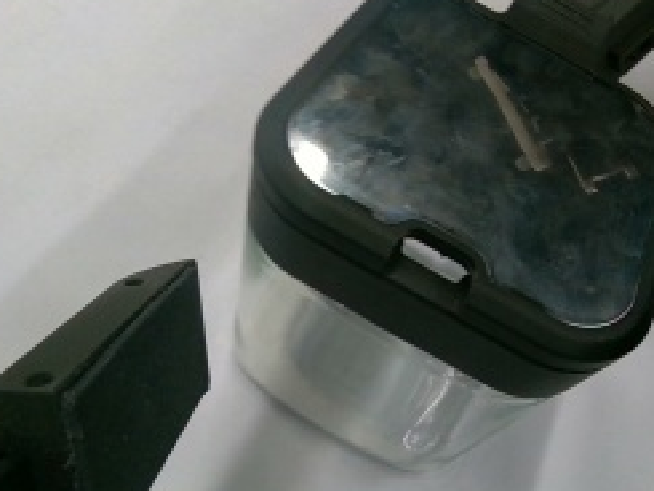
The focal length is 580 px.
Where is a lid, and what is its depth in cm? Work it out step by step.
Location: (457, 158)
Edge pixels: (289, 84), (653, 292)
Apparent span = √((653 - 289)² + (292 - 84)²) = 419 px
Actual span ≈ 7.2 cm
Distance from the camera = focal length × actual span / apparent span = 580 × 7.2 / 419 = 10.0 cm
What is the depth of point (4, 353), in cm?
14.3
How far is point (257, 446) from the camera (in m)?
0.148
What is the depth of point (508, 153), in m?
0.105
